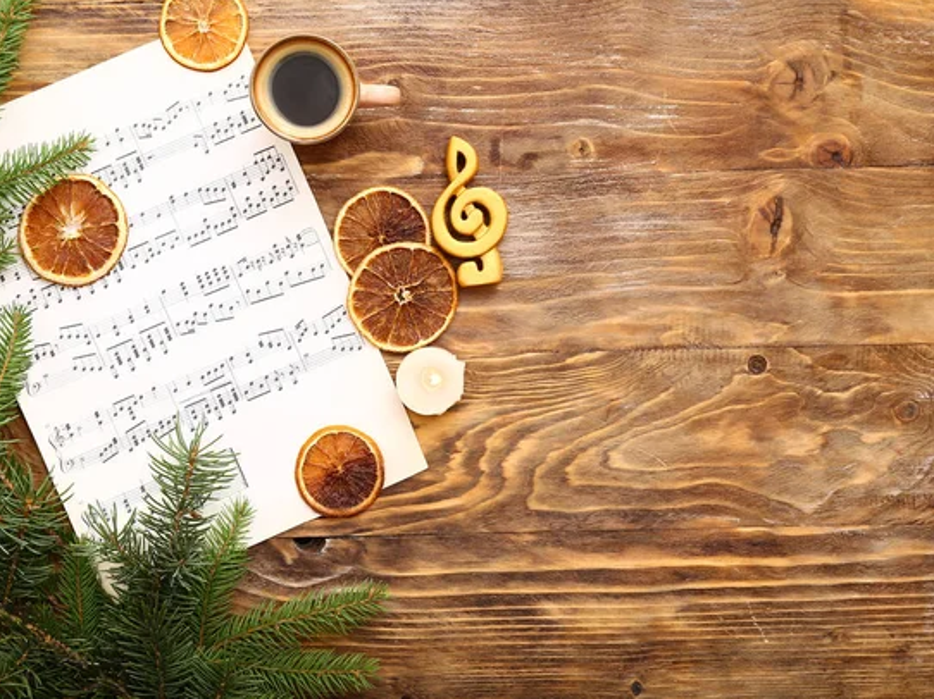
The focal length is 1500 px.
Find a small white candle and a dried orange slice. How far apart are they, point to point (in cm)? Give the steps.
Small white candle: pixel (429, 381), depth ≈ 87.7 cm
Dried orange slice: pixel (73, 231), depth ≈ 87.8 cm
Gap in the image plane ≈ 22.6 cm
Depth gap = 87.8 - 87.7 = 0.1 cm
Total distance = sqrt(gap in the image plane^2 + depth gap^2) = sqrt(22.6^2 + 0.1^2) = 22.6 cm
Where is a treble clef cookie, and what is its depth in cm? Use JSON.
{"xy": [469, 219], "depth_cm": 87.7}
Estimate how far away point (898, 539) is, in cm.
89.7
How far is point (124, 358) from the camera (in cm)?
88.4
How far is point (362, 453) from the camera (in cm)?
88.0
